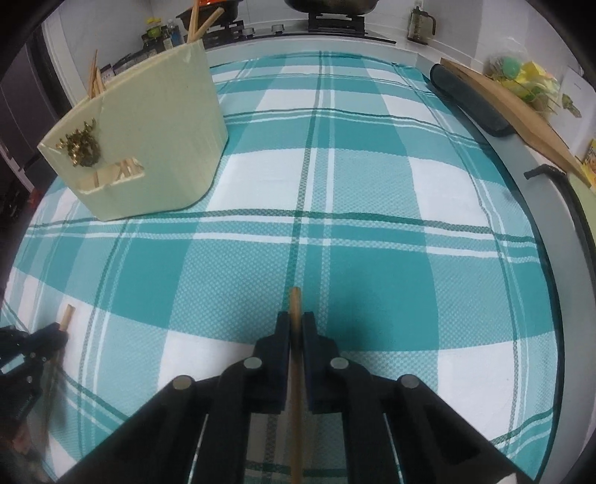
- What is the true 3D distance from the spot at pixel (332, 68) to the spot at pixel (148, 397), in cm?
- 55.3 centimeters.
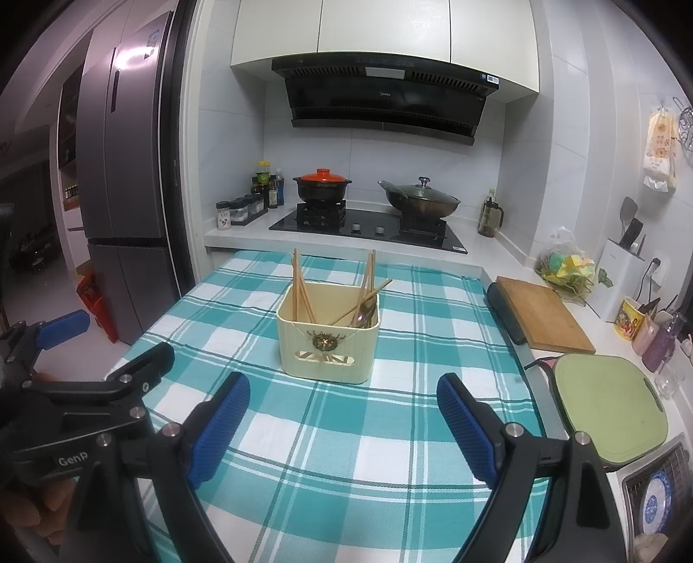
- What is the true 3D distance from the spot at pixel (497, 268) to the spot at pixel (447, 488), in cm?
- 74.5 centimeters.
